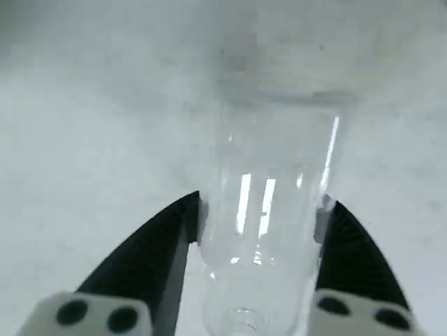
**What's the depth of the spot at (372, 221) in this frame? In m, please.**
0.186

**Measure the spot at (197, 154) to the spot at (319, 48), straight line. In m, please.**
0.075

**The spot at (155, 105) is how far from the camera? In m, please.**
0.146

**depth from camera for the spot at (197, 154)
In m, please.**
0.159

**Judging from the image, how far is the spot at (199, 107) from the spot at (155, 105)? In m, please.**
0.021

